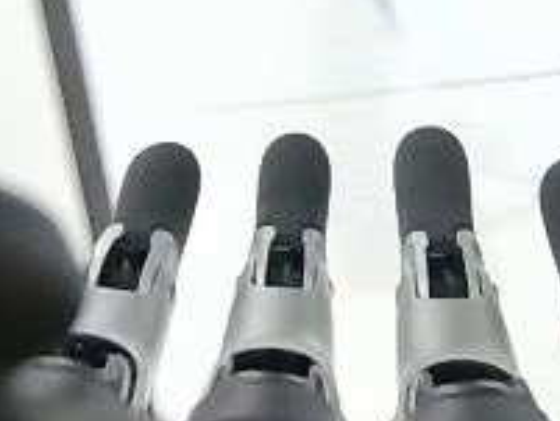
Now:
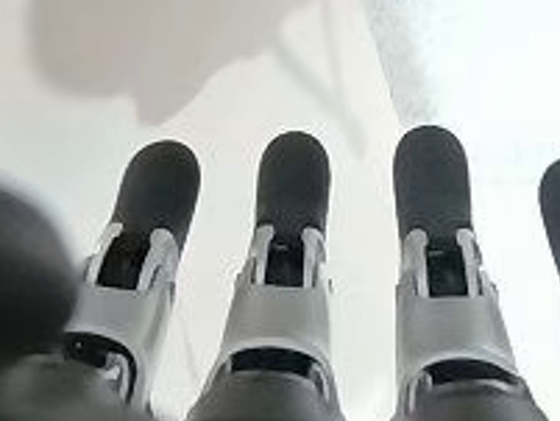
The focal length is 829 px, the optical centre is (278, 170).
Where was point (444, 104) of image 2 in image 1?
out of view
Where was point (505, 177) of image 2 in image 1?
[189, 45]
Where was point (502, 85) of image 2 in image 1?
out of view
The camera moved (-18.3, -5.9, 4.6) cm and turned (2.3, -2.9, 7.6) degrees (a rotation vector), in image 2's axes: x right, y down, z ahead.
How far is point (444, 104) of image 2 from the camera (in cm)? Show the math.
Match in image 1: out of view, so can't triangulate
Depth by eye ≈ 51.6 cm
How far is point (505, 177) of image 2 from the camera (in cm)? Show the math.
Match in image 1: (189, 45)
Lens distortion: small
Without the rotation = (189, 45) rotated by (-2.3, 2.9, -7.6) degrees = (218, 89)
Disparity in x = 218 - 505 = -287 px
Pixels from centre = 218 - 278 = -60 px
Depth = (focal length · move right - pixels from centre · move ahead) / disparity = (829 · (-18.3) - (-60) · 4.6) / (-287) = (-15170.7 - (-276)) / (-287) = -14894.7 / (-287) = 51.9 cm
